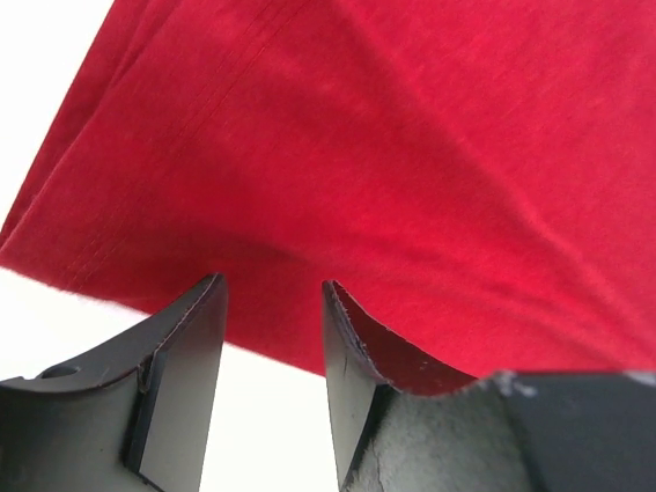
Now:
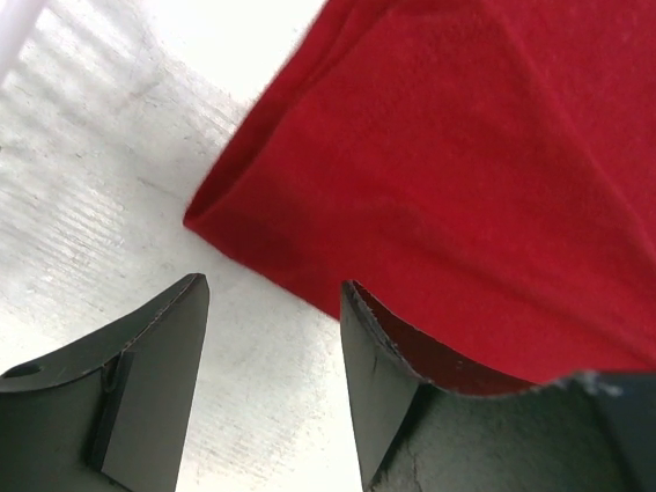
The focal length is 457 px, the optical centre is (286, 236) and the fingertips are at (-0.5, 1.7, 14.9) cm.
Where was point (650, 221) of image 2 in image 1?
[534, 189]
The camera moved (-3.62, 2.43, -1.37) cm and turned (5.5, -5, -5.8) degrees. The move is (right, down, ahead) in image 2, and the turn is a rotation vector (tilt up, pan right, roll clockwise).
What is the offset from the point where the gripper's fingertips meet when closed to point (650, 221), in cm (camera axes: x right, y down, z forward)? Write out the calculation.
Match in image 1: (534, 189)
Lens distortion: small
Corrected for the turn = (534, 189) rotated by (-5.5, 5, 5.8) degrees = (589, 260)
Parallax in x = 589 - 650 = -61 px
Pixels from centre = 589 - 286 = 303 px
Depth = (focal length · move right - pixels from centre · move ahead) / parallax = (457 · (-3.62) - 303 · (-1.37)) / (-61) = (-1654.34 - (-415.11)) / (-61) = -1239.23 / (-61) = 20.3 cm
Right of the camera ≈ 16.4 cm
Down from the camera ≈ -0.7 cm
From the fingertips = (right, down, depth) - fingertips = (16.4, -0.7, 20.3) - (-0.5, 1.7, 14.9) = (16.9, -2.4, 5.4) cm
Between the fingers? no
